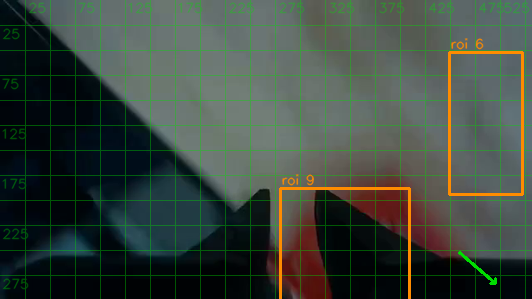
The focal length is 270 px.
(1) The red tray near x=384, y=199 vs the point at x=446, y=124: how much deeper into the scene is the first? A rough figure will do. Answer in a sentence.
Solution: It's 4 centimeters deeper.
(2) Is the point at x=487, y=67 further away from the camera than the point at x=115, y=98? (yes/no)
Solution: No
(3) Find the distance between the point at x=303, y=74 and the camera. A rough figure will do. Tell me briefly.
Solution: Maybe 17 centimeters.
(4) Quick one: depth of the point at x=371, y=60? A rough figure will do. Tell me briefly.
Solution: About 15 centimeters.
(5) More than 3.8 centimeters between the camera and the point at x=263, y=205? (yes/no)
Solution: Yes
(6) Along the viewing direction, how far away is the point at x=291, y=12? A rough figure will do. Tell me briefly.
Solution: Around 15 centimeters.
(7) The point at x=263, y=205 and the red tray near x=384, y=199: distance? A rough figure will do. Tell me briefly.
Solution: 14 centimeters or so.
